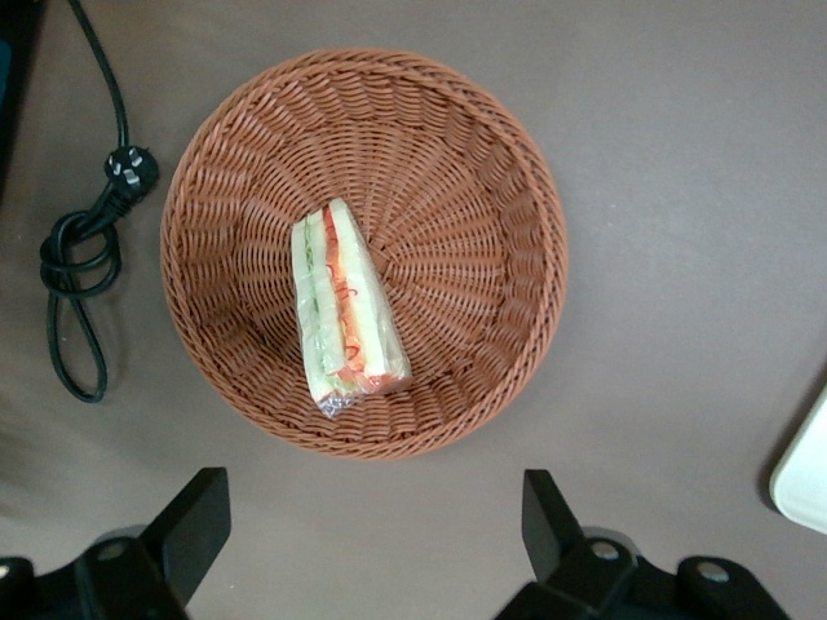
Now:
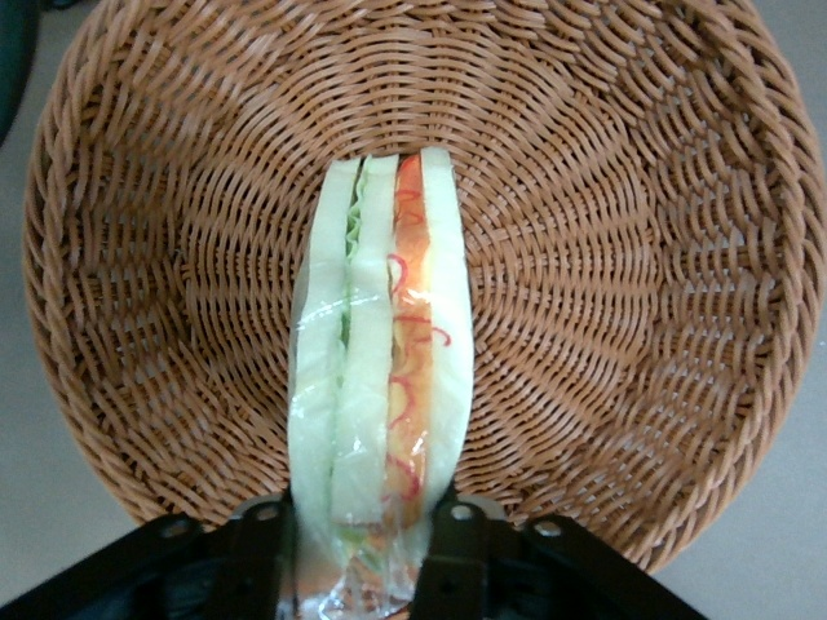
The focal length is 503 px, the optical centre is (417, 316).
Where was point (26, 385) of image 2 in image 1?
[194, 401]
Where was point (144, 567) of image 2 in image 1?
on the gripper
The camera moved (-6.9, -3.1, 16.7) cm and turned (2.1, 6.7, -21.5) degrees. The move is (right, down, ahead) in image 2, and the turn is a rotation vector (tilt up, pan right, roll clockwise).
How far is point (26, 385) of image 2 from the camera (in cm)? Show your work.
Match in image 1: (194, 401)
Lens distortion: small
Without the rotation = (194, 401) rotated by (-2.1, -6.7, 21.5) degrees = (99, 320)
Parallax in x = 99 - 26 = 73 px
Pixels from centre = 99 - 417 = -318 px
Depth = (focal length · move right - pixels from centre · move ahead) / parallax = (503 · (-6.9) - (-318) · 16.7) / 73 = (-3470.7 - (-5310.6)) / 73 = 1839.9 / 73 = 25.2 cm
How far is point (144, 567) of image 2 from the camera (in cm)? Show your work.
Match in image 1: it moves with the camera, so can't triangulate
Depth by eye ≈ 9.7 cm
